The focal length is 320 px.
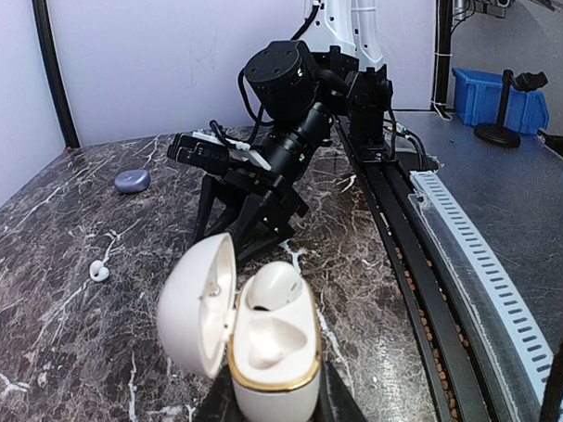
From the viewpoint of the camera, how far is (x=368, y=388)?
0.675 ft

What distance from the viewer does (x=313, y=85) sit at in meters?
0.310

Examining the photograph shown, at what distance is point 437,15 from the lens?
0.597 meters

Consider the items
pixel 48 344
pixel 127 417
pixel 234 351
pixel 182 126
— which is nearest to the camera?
pixel 234 351

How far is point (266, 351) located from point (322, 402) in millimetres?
20

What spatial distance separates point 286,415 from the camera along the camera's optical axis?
0.063 meters

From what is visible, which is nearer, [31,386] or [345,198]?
[31,386]

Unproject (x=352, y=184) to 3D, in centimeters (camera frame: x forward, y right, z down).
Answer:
(45.4, 10.4, -3.9)

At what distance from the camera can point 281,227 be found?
12.53 inches

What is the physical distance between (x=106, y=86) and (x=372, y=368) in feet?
2.806

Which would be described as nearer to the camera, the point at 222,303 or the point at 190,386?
the point at 222,303

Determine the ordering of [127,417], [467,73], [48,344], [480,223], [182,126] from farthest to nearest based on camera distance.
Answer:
1. [182,126]
2. [467,73]
3. [480,223]
4. [48,344]
5. [127,417]

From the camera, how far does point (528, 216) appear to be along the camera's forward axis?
13.74 inches

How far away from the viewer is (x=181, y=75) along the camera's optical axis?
27.85 inches

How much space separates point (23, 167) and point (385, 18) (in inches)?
36.95

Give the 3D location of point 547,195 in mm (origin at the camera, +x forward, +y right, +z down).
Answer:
(386, 427, -24)

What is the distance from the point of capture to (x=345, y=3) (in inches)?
12.81

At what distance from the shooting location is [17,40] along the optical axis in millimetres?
511

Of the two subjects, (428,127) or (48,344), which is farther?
(428,127)

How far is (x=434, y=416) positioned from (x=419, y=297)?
0.396ft

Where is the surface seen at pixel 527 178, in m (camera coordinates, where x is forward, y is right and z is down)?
(0.434, 0.424, -0.054)

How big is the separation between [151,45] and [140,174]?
40.1 centimetres

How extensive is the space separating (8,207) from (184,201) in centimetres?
41.2
